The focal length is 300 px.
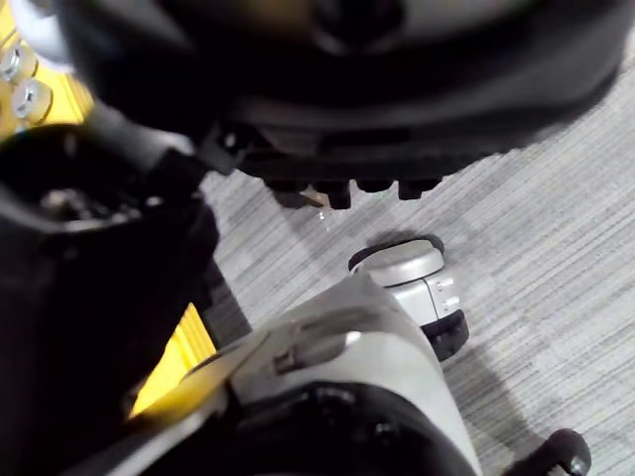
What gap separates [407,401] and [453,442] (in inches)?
0.89

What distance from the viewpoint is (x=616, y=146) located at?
476 mm

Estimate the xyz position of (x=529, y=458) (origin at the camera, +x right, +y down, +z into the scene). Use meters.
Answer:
(0.331, 0.348, 0.482)

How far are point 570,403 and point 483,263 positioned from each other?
10.21 inches

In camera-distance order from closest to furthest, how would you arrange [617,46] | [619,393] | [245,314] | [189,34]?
[189,34]
[617,46]
[619,393]
[245,314]

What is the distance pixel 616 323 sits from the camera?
471 millimetres

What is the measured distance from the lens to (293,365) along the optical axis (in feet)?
0.396

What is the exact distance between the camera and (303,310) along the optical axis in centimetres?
17.5

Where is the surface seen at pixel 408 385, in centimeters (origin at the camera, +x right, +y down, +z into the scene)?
(3.5, 6.0, 12.7)

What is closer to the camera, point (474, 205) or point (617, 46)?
point (617, 46)

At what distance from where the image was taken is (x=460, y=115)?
1.94 inches

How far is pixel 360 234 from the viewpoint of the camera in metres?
0.617

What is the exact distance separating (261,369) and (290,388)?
1.5 centimetres

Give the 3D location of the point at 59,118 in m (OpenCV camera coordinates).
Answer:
(-0.574, -0.272, 0.633)

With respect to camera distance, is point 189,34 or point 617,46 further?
point 617,46

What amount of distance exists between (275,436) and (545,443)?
0.602 metres

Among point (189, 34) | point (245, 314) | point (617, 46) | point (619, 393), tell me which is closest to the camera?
point (189, 34)

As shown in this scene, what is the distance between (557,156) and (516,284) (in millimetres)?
227

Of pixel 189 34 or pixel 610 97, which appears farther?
pixel 610 97

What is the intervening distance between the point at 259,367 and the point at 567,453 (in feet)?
1.912

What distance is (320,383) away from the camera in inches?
4.47

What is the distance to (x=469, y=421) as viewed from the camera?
0.535 metres

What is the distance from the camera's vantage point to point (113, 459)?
7.0 cm
